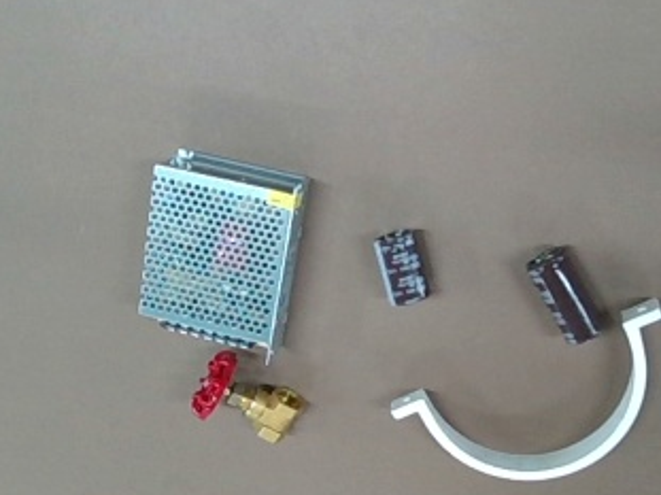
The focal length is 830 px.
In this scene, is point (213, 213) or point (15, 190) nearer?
point (213, 213)

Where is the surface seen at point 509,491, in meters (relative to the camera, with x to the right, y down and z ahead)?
(0.133, 0.181, 0.601)

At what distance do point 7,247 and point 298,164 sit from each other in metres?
0.239

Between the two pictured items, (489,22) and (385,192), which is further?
(385,192)

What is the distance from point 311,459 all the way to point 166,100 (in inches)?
11.27

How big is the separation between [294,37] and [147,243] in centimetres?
17.3

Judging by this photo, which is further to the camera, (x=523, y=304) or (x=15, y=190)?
(x=15, y=190)

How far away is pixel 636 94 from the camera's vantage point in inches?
20.36

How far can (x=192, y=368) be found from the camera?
0.636 meters

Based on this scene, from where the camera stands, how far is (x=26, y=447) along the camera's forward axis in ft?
2.250

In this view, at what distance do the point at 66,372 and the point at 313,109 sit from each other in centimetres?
28.9

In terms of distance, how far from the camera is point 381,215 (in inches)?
22.62

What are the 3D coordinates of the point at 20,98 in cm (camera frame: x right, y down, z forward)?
(-22.3, -10.8, 61.5)

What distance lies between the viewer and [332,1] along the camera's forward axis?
54.8cm

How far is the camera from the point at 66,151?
61.6 cm

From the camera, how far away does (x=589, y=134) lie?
0.530 m

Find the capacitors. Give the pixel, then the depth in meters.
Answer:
[404, 268], 0.554 meters

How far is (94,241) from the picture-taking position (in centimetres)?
62.8
